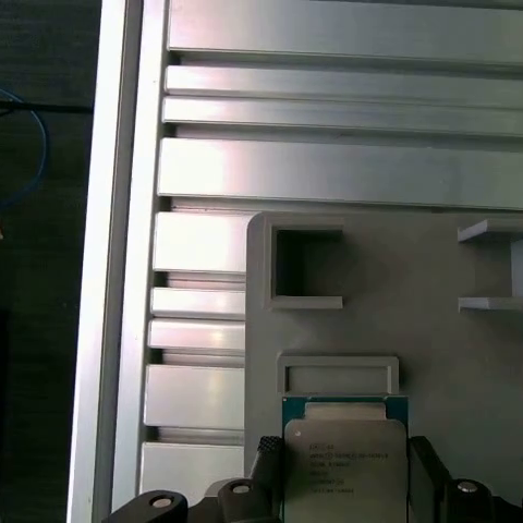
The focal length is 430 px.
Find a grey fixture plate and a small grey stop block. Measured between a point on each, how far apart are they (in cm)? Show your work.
Grey fixture plate: at (469, 372), depth ≈ 21.6 cm
Small grey stop block: at (331, 372), depth ≈ 20.4 cm
Gap in the image plane ≈ 6.9 cm
Depth gap = 21.6 - 20.4 = 1.2 cm
Straight-line distance = √(gap in the image plane² + depth gap²) = √(6.9² + 1.2²) = 7.0 cm
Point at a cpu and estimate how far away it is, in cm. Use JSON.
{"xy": [343, 484], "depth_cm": 13.9}
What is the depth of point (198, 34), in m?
0.23
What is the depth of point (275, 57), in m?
0.23
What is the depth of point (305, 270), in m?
0.22
